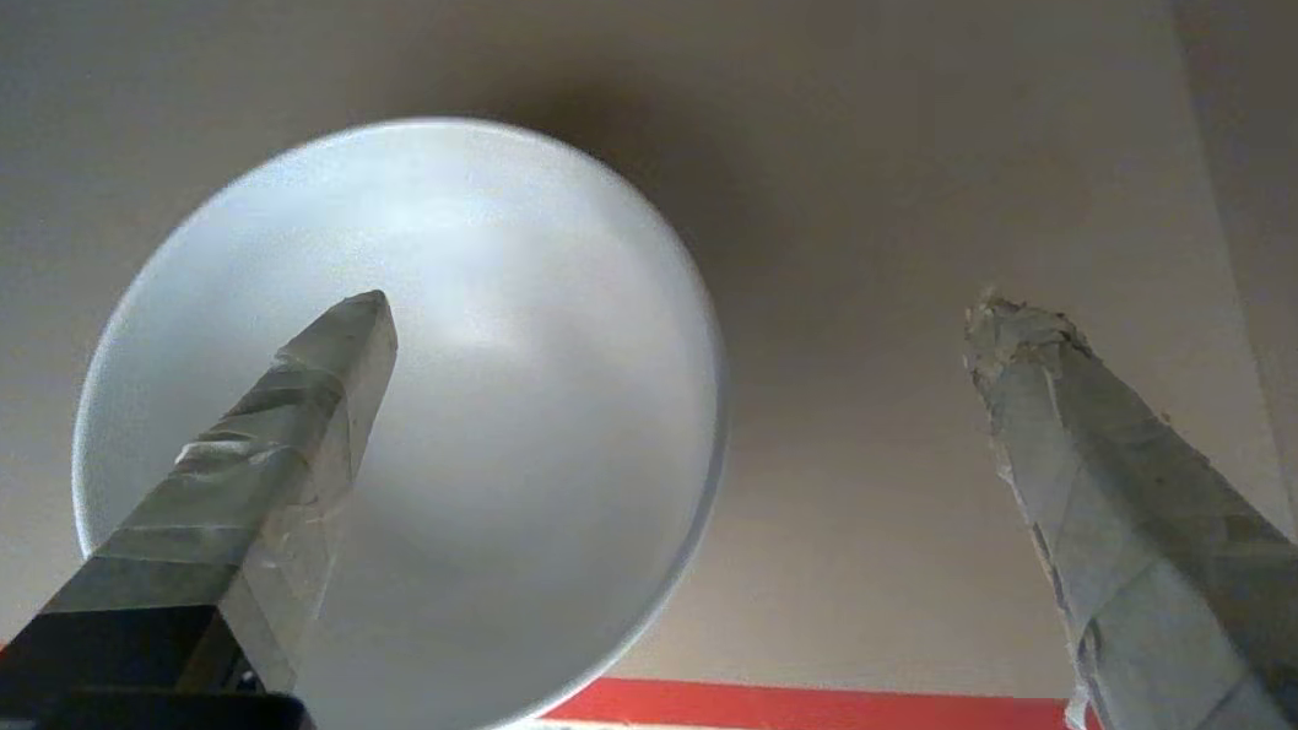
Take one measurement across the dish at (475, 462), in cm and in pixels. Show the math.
True span ≈ 11.6 cm
Edges: (177, 229), (661, 607)
Span in pixels = √((661 − 177)² + (607 − 229)²) = 614 px
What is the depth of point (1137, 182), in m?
0.219
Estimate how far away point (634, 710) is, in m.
0.178
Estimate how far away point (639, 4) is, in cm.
24.7
